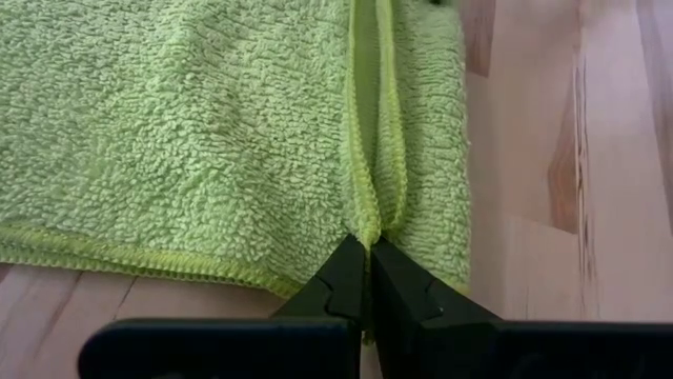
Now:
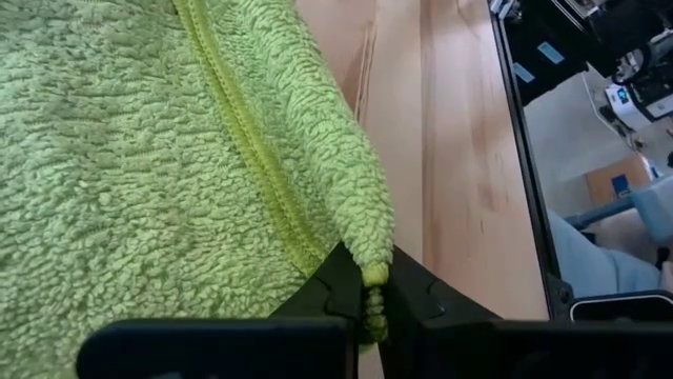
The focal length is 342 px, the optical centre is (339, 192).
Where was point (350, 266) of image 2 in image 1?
on the gripper
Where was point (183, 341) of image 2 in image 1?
on the gripper
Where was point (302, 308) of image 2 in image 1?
on the gripper
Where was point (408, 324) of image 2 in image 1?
on the gripper
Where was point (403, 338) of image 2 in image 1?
on the gripper
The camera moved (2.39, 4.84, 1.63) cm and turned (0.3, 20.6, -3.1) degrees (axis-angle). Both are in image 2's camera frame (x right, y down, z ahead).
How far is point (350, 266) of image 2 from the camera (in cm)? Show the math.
Same point in image 1: it moves with the camera, so can't triangulate
Depth ≈ 8.1 cm
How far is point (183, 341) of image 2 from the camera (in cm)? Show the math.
Same point in image 1: it moves with the camera, so can't triangulate
Depth ≈ 3.4 cm
